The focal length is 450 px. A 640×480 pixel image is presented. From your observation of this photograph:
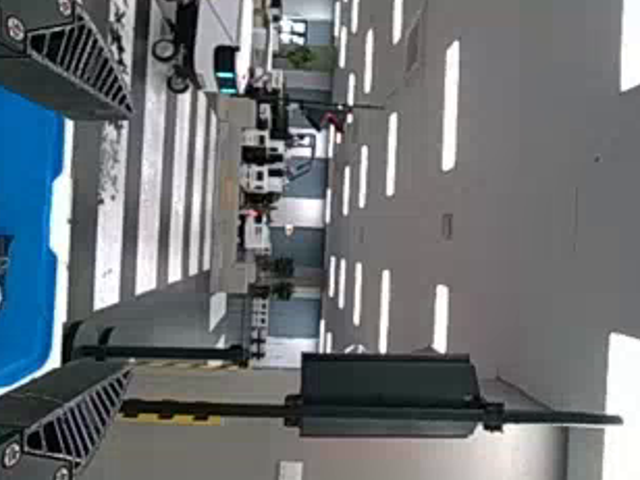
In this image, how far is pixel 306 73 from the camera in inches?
517.57

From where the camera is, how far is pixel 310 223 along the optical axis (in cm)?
1330.8

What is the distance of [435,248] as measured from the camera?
4.900 metres

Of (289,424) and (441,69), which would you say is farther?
(441,69)

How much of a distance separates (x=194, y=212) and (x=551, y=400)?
4096 millimetres

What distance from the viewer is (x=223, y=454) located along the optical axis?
2.397 m

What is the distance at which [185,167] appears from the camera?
4.672 meters

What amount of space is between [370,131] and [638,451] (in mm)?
7221

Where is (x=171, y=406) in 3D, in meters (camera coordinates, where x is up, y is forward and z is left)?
(-0.627, 1.657, 0.560)

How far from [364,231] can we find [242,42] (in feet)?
18.016

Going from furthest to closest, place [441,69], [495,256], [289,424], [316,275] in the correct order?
[316,275] > [441,69] > [495,256] > [289,424]

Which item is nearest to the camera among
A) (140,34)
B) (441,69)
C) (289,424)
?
(289,424)

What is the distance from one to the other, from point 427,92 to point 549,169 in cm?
296.3

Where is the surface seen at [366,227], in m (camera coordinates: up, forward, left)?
(0.233, 8.546, -0.868)

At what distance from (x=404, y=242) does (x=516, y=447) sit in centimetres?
376.5

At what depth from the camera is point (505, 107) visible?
3.490 meters

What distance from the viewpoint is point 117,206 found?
280.0 cm

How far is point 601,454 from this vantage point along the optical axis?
7.474 ft

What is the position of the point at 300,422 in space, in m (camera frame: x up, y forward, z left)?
(-0.711, 1.736, 0.078)

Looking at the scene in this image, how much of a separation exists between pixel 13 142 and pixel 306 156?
1314.2cm

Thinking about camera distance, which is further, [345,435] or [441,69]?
[441,69]

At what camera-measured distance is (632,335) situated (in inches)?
82.37

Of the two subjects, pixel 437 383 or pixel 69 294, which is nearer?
pixel 437 383
